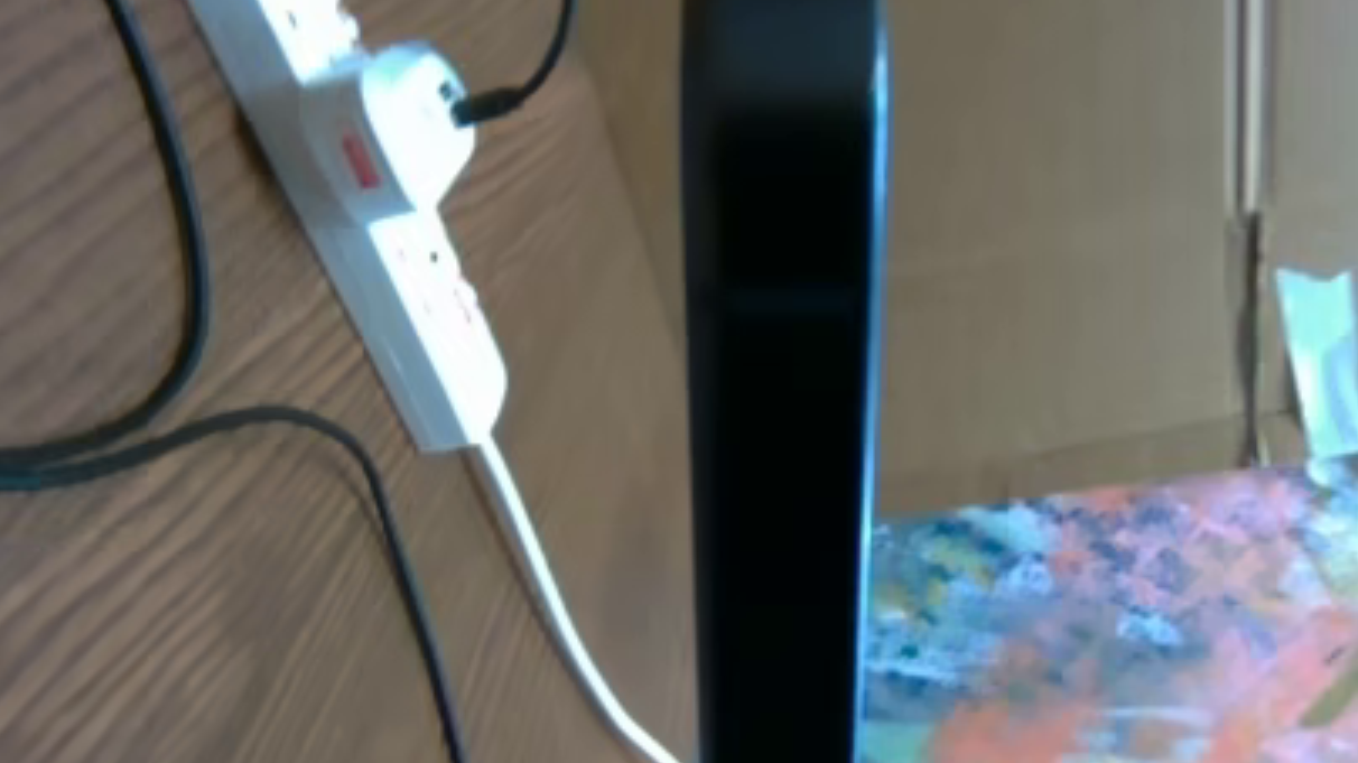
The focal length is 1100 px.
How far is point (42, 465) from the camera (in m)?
0.261
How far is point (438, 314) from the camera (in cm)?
42.5
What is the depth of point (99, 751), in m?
0.268
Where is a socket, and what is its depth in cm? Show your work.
Pixel: (341, 105)
Opposite edges: (289, 196), (447, 113)
Size in pixels = sqrt((447 - 289)**2 + (196 - 113)**2) = 178 px
Real size ~ 6.1 cm
Depth = focal length * real size / size in pixels = 1100 * 6.1 / 178 = 37.7 cm
